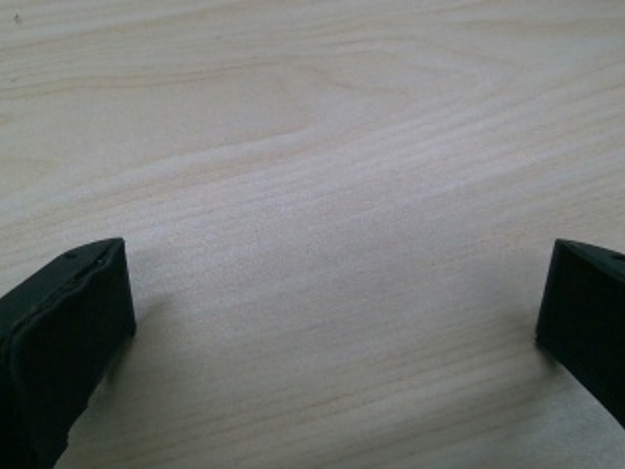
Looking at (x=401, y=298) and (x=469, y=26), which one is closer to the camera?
(x=401, y=298)

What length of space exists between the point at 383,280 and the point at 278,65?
0.08m

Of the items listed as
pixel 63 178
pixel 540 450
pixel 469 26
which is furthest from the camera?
pixel 469 26

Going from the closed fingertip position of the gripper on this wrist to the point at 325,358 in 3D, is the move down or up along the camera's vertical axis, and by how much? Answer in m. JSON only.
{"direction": "down", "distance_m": 0.021}

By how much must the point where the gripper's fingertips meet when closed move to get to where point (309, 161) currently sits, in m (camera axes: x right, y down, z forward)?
(-0.006, -0.028, 0.006)

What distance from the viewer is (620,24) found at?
0.482 feet

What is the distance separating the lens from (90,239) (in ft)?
0.35

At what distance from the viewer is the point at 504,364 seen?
0.318ft

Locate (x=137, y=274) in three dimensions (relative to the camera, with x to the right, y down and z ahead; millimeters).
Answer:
(-44, 10, 104)

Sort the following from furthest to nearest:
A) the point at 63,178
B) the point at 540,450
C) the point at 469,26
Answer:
the point at 469,26, the point at 63,178, the point at 540,450

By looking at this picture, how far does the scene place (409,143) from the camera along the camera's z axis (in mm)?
123

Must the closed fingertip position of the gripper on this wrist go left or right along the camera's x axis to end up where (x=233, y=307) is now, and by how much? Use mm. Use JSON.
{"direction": "left", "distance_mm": 24}

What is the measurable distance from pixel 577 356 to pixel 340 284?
0.163 ft

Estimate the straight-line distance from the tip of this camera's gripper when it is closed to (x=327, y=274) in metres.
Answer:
0.009

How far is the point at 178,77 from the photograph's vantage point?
0.435 ft

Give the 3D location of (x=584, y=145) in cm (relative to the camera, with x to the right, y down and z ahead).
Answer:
(7.8, -2.6, 12.4)

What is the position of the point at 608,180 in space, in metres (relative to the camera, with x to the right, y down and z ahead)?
(0.081, -0.015, 0.119)

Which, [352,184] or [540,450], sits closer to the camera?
[540,450]

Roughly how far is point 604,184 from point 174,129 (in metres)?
0.12

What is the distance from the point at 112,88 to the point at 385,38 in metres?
0.09

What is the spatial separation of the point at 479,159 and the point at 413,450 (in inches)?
3.08

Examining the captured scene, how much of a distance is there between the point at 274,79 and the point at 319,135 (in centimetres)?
2.6

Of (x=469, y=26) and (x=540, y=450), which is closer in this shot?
(x=540, y=450)

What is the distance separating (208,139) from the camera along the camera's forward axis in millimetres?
122

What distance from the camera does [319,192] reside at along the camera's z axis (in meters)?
0.12

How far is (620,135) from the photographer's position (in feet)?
0.41

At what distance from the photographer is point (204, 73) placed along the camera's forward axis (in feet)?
0.44
